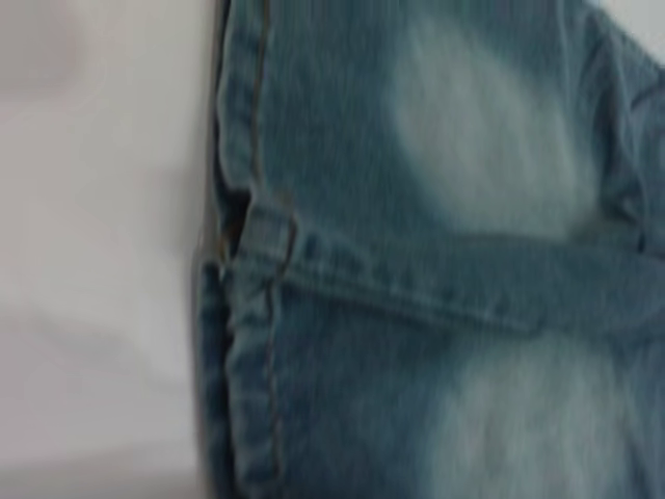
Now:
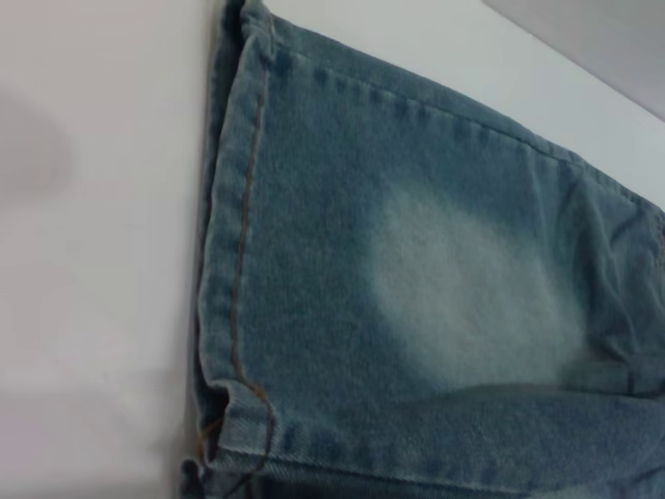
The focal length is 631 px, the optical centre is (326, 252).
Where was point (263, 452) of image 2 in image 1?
[284, 257]
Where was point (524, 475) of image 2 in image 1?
[535, 312]
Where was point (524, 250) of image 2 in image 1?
[546, 103]
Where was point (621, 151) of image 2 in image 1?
[648, 18]
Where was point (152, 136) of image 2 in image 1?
out of view
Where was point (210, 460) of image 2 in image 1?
[231, 256]
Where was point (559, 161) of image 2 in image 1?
[587, 16]
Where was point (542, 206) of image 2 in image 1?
[568, 60]
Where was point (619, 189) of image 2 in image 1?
[644, 55]
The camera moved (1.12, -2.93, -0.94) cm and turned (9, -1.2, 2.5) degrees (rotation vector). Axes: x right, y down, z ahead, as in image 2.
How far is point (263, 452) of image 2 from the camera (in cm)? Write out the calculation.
Same point in image 1: (284, 257)
Lens distortion: small
Without the rotation = (284, 257) rotated by (-9, 1.2, -2.5) degrees = (299, 359)
Disparity in y = 359 - 452 = -93 px
Pixels from centre = 359 - 252 = 107 px
Depth = (focal length × move down - pixels from centre × move ahead) / disparity = (631 × (-2.93) - 107 × (-0.94)) / (-93) = (-1848.83 - (-100.58)) / (-93) = -1748.25 / (-93) = 18.8 cm
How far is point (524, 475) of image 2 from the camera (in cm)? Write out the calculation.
Same point in image 1: (535, 312)
Lens distortion: small
Without the rotation = (535, 312) rotated by (-9, 1.2, -2.5) degrees = (560, 405)
Disparity in y = 405 - 475 = -70 px
Pixels from centre = 405 - 252 = 153 px
Depth = (focal length × move down - pixels from centre × move ahead) / disparity = (631 × (-2.93) - 153 × (-0.94)) / (-70) = (-1848.83 - (-143.82)) / (-70) = -1705.01 / (-70) = 24.4 cm
